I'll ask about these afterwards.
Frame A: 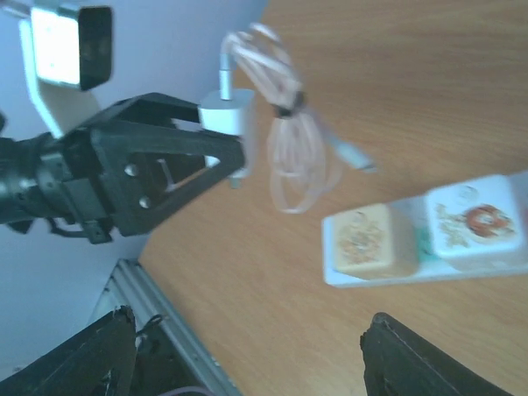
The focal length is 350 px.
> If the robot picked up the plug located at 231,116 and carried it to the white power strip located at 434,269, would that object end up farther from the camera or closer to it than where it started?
farther
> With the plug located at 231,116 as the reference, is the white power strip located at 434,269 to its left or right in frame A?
right
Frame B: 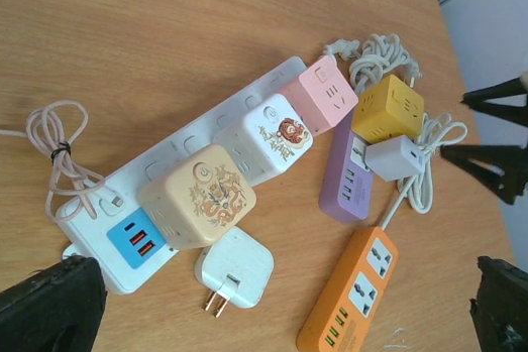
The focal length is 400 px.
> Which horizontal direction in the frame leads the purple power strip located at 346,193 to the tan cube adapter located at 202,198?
left
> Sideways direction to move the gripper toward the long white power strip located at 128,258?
left
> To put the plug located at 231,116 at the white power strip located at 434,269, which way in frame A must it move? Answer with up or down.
down
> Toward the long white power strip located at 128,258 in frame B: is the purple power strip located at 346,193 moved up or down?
down
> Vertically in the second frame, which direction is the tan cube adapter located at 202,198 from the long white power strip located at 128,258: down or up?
up
